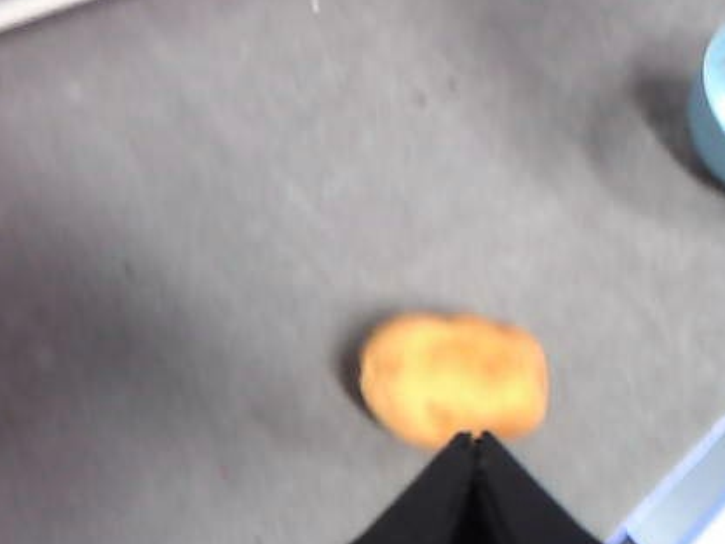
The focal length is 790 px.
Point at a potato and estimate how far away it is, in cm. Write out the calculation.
Pixel: (438, 375)
Edge pixels: (359, 380), (546, 380)
Span in pixels = 546 - 359 = 187 px
Physical span: about 9.2 cm
Distance = focal length * physical span / span in pixels = 790 * 9.2 / 187 = 38.9 cm
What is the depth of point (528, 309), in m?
0.44
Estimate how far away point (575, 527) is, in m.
0.10
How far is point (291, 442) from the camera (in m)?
0.38
